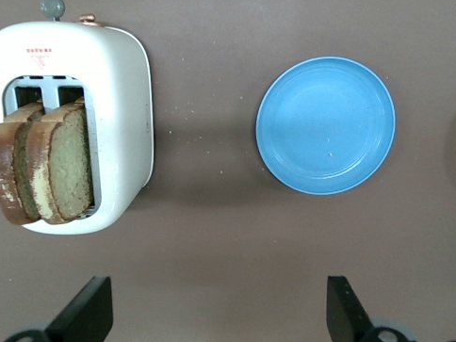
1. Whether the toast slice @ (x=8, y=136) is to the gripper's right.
no
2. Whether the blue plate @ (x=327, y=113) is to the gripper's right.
yes
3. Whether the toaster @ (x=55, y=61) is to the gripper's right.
no
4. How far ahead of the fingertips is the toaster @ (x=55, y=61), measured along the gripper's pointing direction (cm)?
19.4
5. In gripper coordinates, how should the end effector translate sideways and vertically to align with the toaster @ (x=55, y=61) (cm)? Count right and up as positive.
[-17.0, 12.6]
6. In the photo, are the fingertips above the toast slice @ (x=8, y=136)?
no
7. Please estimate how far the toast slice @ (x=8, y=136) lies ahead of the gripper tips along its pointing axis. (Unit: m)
0.150
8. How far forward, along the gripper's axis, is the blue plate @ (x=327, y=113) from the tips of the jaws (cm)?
37.4
